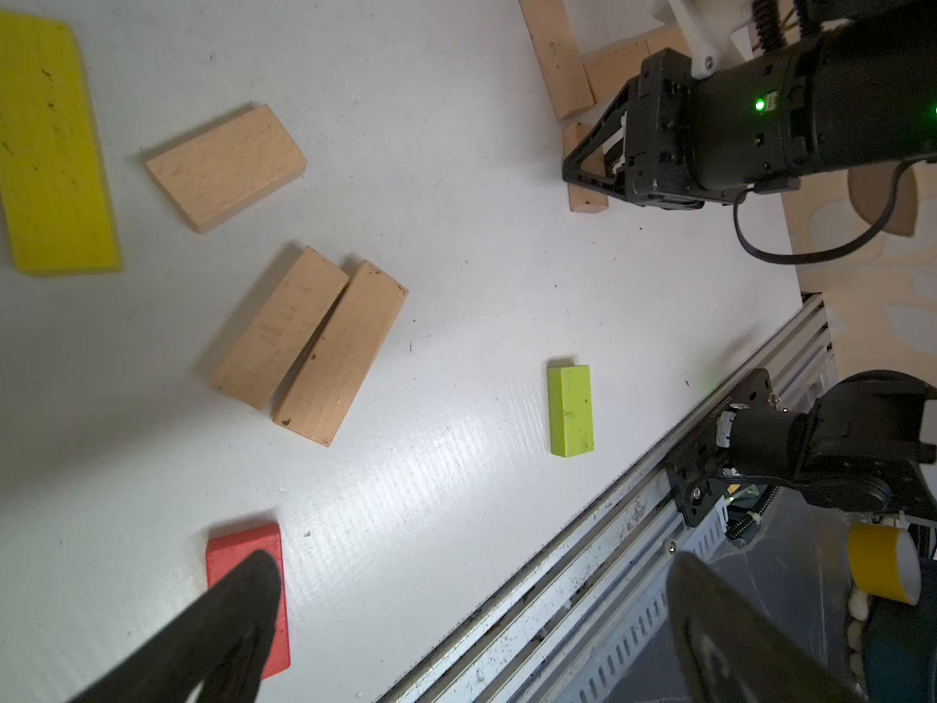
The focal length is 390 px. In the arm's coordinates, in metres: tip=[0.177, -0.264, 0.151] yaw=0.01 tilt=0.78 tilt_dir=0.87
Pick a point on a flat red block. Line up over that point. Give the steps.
Flat red block: at (233, 546)
Spot straight below the gripper: (335, 473)
Error right in the picture ~ -0.045 m
Error up in the picture ~ -0.023 m
Picture right, in the arm's axes = (cos(yaw), sin(yaw)) = (cos(0.01), sin(0.01)) = (1.000, 0.010)
Picture up, in the arm's axes = (-sin(yaw), cos(yaw)) = (-0.010, 1.000)
Move = error right * picture right + error up * picture up = -0.045 * (1.000, 0.010) + (-0.023) * (-0.010, 1.000) = (-0.045, -0.023) m
New position = tip + move = (0.177, -0.264) + (-0.045, -0.023) = (0.132, -0.287) m
Length of the move = sqrt((-0.045)**2 + (-0.023)**2) = 0.051 m
Already lined up (within 0.02 m)? 0.051 >= 0.02, so no
